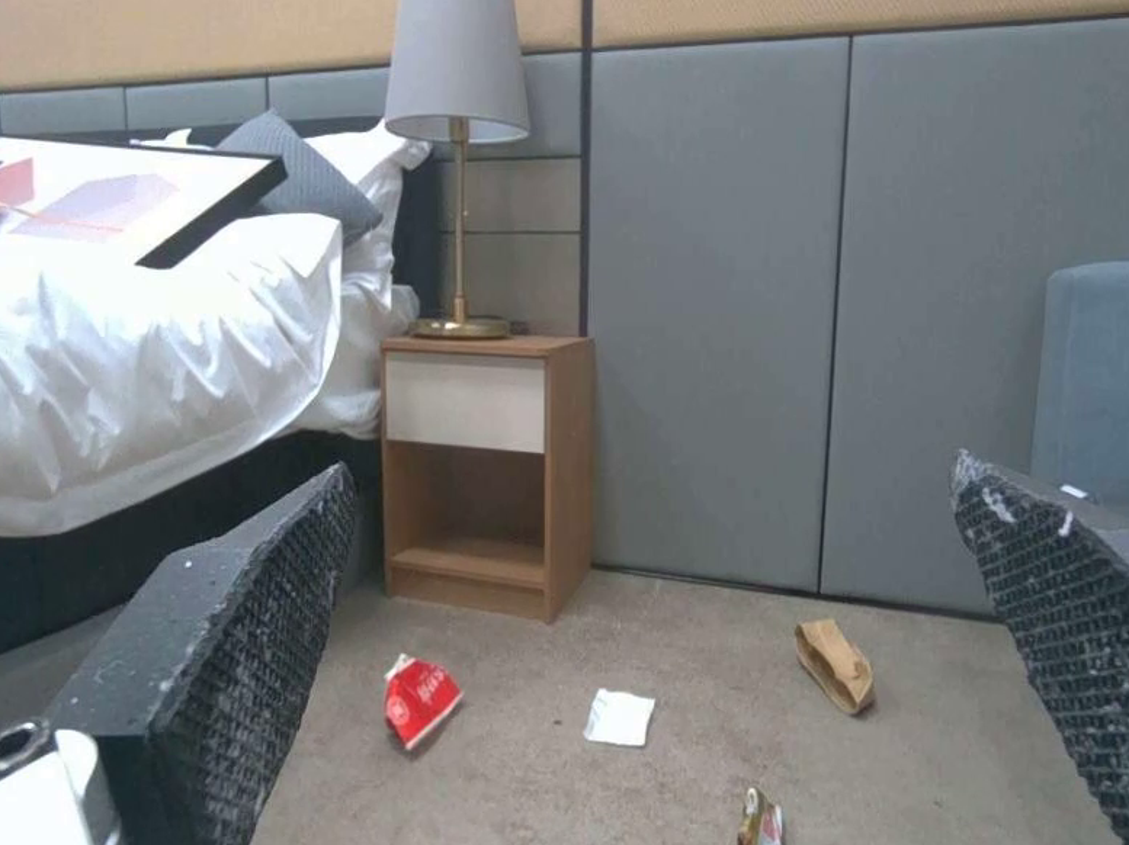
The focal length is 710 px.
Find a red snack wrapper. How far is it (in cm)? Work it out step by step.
Pixel: (420, 694)
Edge pixels: (388, 721), (441, 668)
Size in the image = √((441 − 388)² + (721 − 668)²) = 75 px
Real size ≈ 11.0 cm
Depth = focal length × real size / size in the image = 710 × 11.0 / 75 = 104.1 cm
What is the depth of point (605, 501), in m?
1.508
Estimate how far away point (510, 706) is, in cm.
103.4
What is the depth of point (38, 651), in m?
0.817
